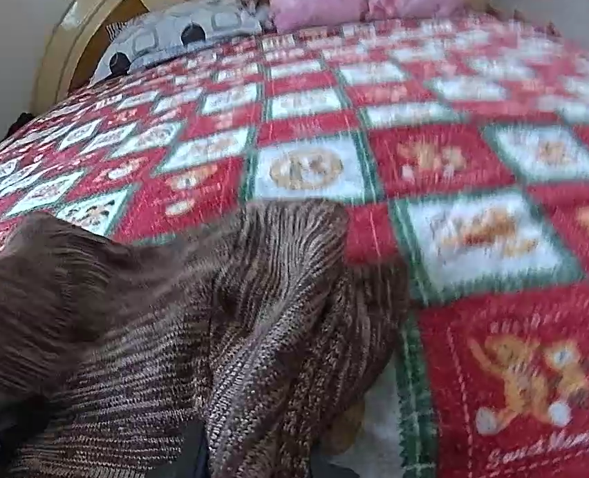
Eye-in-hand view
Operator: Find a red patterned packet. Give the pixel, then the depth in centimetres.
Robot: I can't spot any red patterned packet.
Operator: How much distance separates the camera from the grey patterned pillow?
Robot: The grey patterned pillow appears at a camera distance of 125 centimeters.
